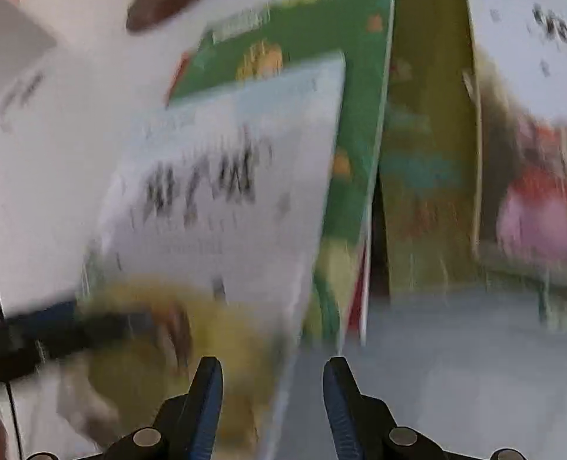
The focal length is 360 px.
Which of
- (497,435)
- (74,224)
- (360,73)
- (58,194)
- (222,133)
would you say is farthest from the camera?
(58,194)

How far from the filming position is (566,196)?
108 millimetres

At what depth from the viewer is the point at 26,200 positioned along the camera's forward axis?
325 mm

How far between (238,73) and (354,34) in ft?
0.261

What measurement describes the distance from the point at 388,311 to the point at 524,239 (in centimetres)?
6.9

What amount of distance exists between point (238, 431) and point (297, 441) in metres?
0.037

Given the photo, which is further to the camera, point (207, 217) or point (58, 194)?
point (58, 194)

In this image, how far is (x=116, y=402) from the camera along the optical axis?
0.526ft

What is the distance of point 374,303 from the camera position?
0.157m

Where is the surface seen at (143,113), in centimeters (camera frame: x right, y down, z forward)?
(-11.9, -10.4, 28.8)

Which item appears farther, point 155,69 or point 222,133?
point 155,69

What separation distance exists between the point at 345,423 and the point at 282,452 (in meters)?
0.082

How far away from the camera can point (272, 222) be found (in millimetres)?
150

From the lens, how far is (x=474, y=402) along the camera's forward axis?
12.4cm

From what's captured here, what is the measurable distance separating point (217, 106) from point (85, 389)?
187 mm

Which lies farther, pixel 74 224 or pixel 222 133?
pixel 74 224

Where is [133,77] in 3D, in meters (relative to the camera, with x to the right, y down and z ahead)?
(-0.150, -0.162, 0.328)

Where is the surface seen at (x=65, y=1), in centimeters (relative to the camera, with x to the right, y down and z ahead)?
(-36.6, -41.6, 45.4)

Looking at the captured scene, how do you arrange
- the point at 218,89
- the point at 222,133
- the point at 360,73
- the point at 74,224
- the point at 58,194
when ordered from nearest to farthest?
the point at 360,73, the point at 222,133, the point at 218,89, the point at 74,224, the point at 58,194

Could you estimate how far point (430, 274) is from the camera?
12.5 cm

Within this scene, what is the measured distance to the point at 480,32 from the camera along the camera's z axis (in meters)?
0.148

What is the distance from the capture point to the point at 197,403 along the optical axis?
0.272ft

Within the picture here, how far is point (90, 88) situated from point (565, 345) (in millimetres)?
481
